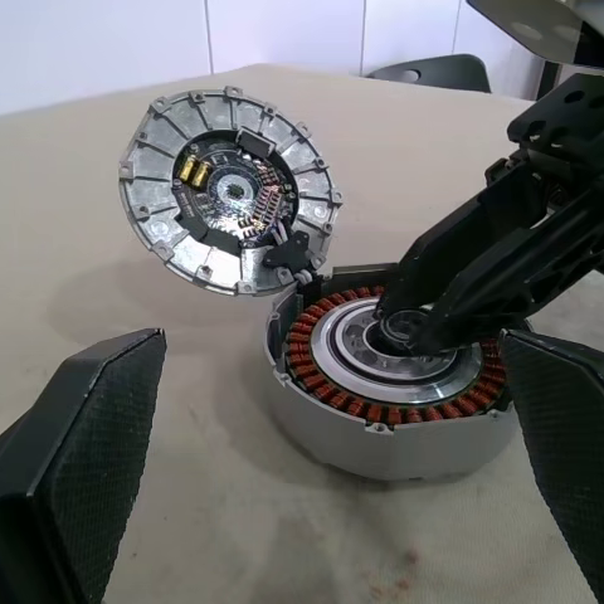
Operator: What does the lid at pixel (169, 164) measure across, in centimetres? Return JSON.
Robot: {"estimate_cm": 8.8}
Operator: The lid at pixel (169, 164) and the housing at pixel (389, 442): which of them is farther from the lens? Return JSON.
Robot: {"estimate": "lid"}
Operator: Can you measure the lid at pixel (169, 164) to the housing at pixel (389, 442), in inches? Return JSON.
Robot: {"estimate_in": 5.1}
